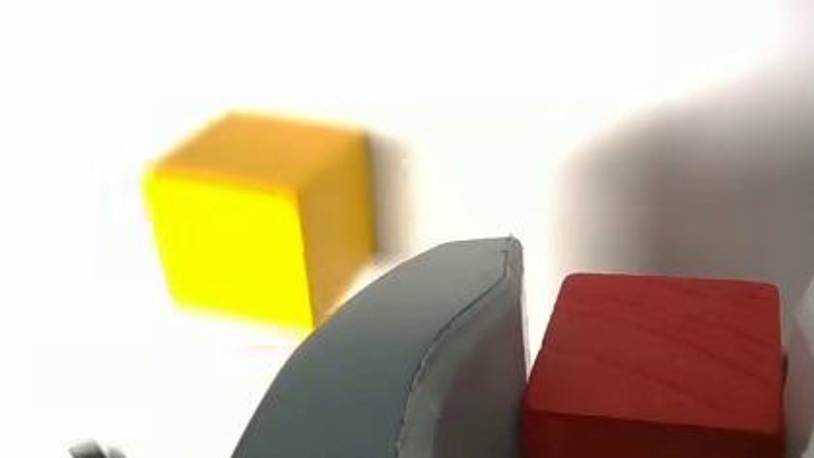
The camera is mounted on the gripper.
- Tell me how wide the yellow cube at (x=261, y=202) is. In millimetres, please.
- 57 millimetres
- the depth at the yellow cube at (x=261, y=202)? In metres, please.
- 0.169 metres
